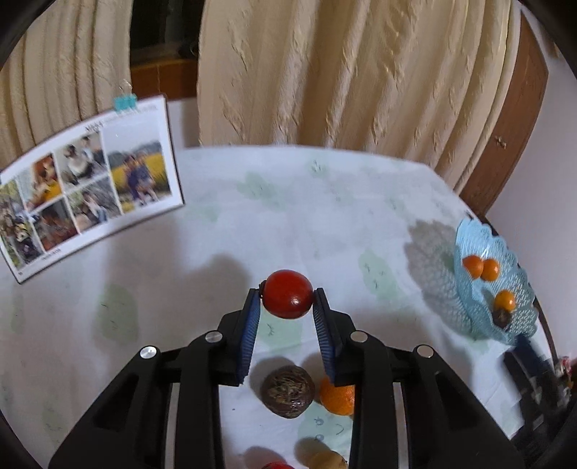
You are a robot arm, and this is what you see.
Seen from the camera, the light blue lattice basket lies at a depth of 26.5 cm.
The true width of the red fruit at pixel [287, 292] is 2.7 cm.
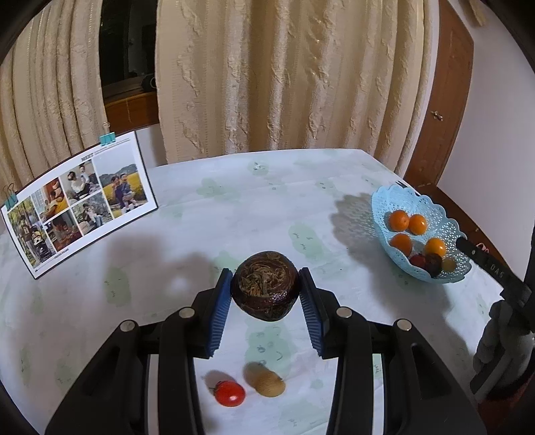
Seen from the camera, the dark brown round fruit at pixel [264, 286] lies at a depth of 10.4 cm.
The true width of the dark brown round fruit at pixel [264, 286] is 3.7 cm.
